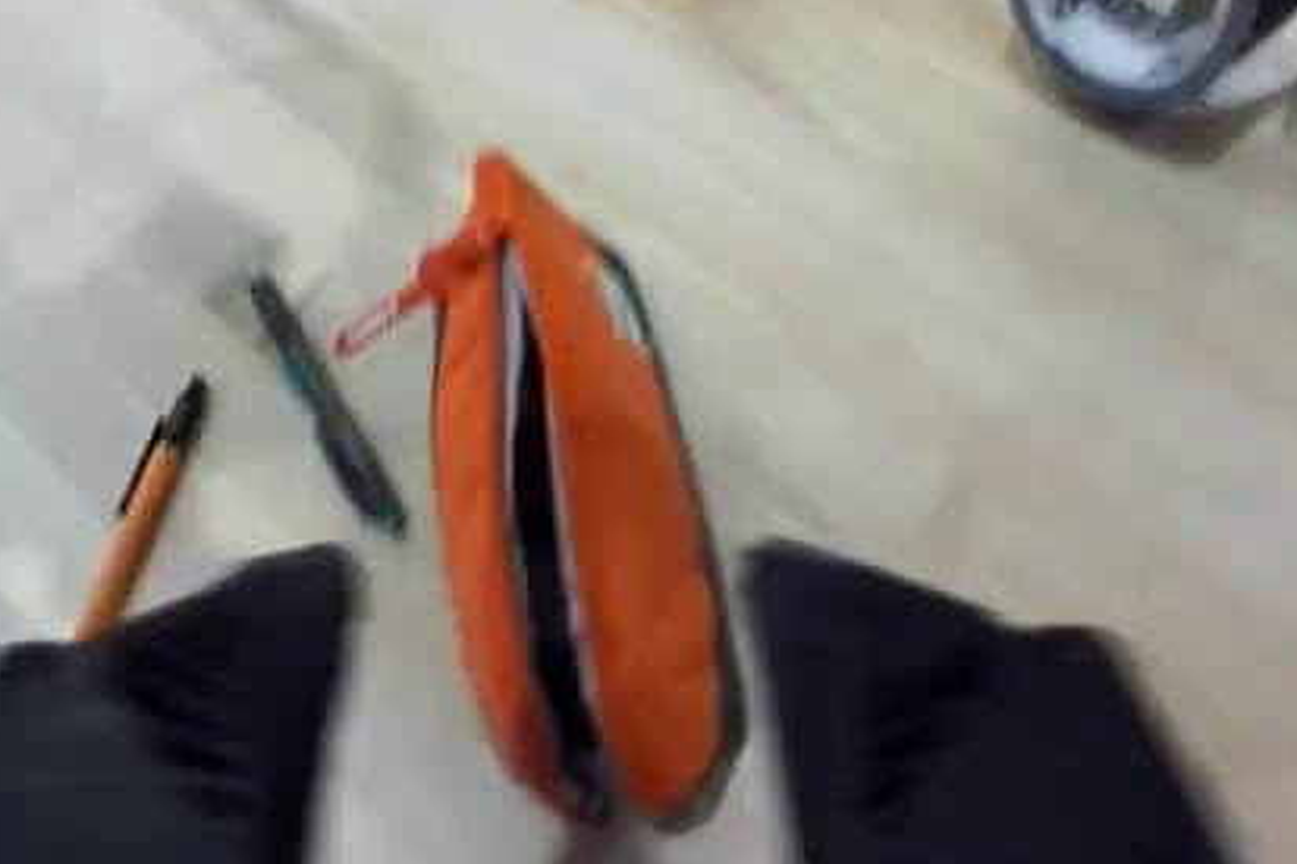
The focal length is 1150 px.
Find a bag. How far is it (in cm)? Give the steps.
Position in the image: (604, 567)
Opposite edges: (469, 193), (651, 821)
Apparent size = √((651 - 469)² + (821 - 193)²) = 654 px
Real size ≈ 20.3 cm
Distance from the camera = focal length × real size / apparent size = 1150 × 20.3 / 654 = 35.7 cm
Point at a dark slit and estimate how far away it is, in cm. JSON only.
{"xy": [535, 504], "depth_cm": 32.2}
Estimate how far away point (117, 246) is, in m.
0.506
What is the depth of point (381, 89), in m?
0.515
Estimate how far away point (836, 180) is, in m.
0.456
